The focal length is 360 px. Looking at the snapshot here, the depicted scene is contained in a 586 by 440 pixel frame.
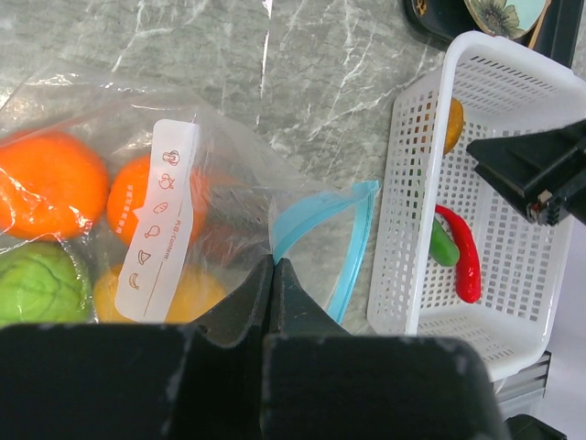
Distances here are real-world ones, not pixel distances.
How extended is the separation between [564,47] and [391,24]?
33.2cm

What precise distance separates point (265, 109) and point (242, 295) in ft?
0.894

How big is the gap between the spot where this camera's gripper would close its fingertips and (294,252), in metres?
0.231

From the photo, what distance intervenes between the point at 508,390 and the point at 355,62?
0.626 m

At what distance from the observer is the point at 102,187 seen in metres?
0.244

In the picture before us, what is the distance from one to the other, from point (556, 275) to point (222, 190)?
42.3cm

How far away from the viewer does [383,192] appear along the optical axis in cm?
41.6

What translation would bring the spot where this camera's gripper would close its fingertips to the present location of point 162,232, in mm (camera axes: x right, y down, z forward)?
(-73, -12, 69)

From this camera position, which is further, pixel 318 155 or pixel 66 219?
pixel 318 155

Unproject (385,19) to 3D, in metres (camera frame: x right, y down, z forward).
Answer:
(0.102, -0.222, 0.389)

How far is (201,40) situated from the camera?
11.98 inches

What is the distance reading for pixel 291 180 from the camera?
36.3 centimetres

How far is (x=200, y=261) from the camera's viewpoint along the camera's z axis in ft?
1.065

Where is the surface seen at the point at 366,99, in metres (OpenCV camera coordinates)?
(0.083, -0.135, 0.394)

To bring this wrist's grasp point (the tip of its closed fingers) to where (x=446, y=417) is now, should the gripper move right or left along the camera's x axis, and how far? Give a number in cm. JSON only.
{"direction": "right", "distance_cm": 1.8}

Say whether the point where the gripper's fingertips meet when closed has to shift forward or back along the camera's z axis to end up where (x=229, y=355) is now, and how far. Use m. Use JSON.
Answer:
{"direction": "back", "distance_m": 0.107}

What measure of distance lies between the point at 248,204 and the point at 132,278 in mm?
150

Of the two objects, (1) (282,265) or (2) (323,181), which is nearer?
(1) (282,265)

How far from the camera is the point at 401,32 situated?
0.402m

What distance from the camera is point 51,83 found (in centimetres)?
26.0

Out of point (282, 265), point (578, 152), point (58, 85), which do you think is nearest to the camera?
point (282, 265)

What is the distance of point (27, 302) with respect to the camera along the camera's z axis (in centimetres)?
22.0

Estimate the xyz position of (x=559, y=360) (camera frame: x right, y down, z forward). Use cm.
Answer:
(51.3, 26.4, 67.7)

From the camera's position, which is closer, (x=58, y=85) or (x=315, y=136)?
(x=58, y=85)

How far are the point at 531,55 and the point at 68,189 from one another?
1.384ft

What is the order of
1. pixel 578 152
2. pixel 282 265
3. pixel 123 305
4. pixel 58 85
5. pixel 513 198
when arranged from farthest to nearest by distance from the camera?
pixel 513 198 → pixel 578 152 → pixel 58 85 → pixel 123 305 → pixel 282 265

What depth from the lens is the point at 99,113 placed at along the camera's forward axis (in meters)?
0.277
